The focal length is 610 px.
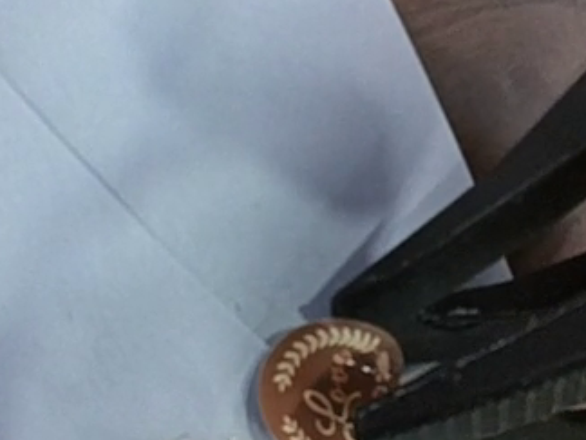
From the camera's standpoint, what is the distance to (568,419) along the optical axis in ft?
0.275

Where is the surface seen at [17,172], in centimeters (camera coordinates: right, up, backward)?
(-4.1, 0.7, -8.5)

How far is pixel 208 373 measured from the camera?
93 millimetres

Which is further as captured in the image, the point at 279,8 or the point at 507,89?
the point at 507,89

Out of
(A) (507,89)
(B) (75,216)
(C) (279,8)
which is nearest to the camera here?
(B) (75,216)

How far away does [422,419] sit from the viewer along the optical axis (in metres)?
0.075

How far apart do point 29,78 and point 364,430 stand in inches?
2.84

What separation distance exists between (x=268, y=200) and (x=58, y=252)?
0.118ft

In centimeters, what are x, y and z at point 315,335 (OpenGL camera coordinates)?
(0.4, -1.8, -9.5)

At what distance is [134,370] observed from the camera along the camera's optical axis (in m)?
0.088

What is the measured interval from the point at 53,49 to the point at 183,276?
42 millimetres

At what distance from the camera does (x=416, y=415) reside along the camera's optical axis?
0.076 metres

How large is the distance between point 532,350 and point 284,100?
0.202 ft

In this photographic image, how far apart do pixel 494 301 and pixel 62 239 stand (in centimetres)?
7.5

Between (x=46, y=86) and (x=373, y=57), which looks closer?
(x=46, y=86)

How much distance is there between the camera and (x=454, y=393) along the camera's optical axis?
7.4 centimetres

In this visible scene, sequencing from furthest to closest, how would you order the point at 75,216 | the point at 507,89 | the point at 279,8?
the point at 507,89, the point at 279,8, the point at 75,216

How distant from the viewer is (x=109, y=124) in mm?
92

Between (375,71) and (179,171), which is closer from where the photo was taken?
(179,171)

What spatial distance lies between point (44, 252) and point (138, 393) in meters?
0.025

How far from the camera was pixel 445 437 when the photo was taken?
0.248ft

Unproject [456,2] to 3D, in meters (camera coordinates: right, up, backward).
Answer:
(0.039, 0.052, -0.135)

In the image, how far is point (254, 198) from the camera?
0.102m
